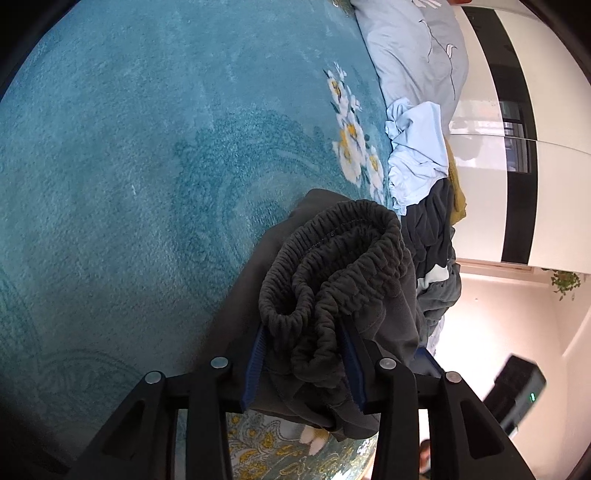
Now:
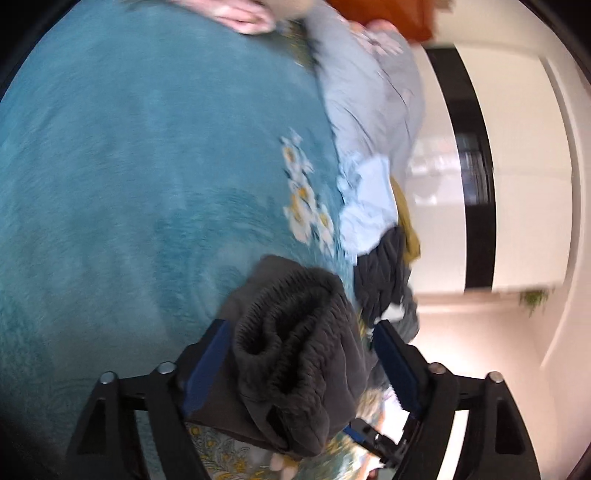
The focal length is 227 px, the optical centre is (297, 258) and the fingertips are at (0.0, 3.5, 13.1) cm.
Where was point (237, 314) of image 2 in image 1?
[273, 257]
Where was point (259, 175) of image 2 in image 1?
[303, 103]
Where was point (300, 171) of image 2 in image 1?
[348, 107]
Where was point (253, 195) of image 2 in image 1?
[297, 122]
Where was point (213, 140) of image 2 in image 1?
[248, 60]
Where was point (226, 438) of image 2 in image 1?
[255, 413]
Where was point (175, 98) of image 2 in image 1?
[200, 18]
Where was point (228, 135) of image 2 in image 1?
[265, 58]
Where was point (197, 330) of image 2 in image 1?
[226, 280]
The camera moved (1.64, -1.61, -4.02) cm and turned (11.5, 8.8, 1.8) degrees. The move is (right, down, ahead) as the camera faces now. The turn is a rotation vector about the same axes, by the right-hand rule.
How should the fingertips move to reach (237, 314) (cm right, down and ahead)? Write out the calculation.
In image 1: (273, 257)
Lens distortion: small
With the camera's turn undone = (273, 257) rotated by (-11.5, -8.8, -1.8) degrees = (237, 305)
Disparity in y = 305 - 314 = -9 px, too small to triangulate
Depth ~ 18.9 cm
Right of the camera ~ -5.3 cm
Down from the camera ~ 4.8 cm
From the fingertips = (right, down, depth) - fingertips = (-5.3, 4.8, 18.9) - (0.0, 3.5, 13.1) = (-5.3, 1.3, 5.8) cm
Between the fingers? no
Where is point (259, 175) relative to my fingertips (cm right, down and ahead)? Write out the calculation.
In image 1: (303, 103)
Lens distortion: too large to triangulate
Depth ~ 25.3 cm
Right of the camera ~ -4.5 cm
Down from the camera ~ -9.9 cm
From the fingertips = (right, down, depth) - fingertips = (-4.5, -9.9, 25.3) - (0.0, 3.5, 13.1) = (-4.5, -13.4, 12.2) cm
Between the fingers? no
